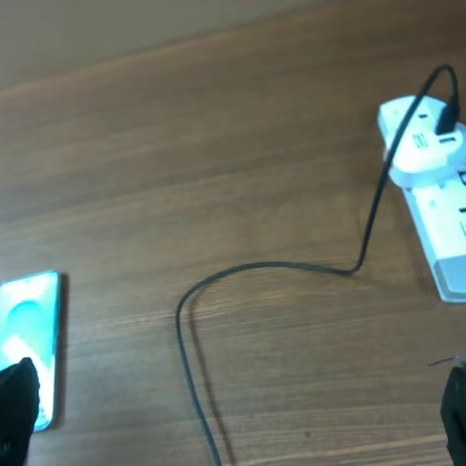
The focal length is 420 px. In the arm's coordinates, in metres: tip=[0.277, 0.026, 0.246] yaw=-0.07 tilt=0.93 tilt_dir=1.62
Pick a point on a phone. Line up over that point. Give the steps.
Phone: at (29, 299)
Where the gripper would land: (296, 436)
Offset right in the image ≈ -0.254 m
Offset up in the image ≈ 0.121 m
Image right, in the arm's axes = (cos(yaw), sin(yaw)) = (cos(-0.07), sin(-0.07)) = (0.998, -0.070)
Image up, in the arm's axes = (-sin(yaw), cos(yaw)) = (0.070, 0.998)
Move = offset right × image right + offset up × image up = -0.254 × (0.998, -0.070) + 0.121 × (0.070, 0.998) = (-0.245, 0.139) m
New position = tip + move = (0.277, 0.026) + (-0.245, 0.139) = (0.032, 0.165) m
Length of the move = √((-0.245)² + 0.139²) = 0.282 m
Lined up already (within 0.02 m)? 0.282 ≥ 0.02, so no
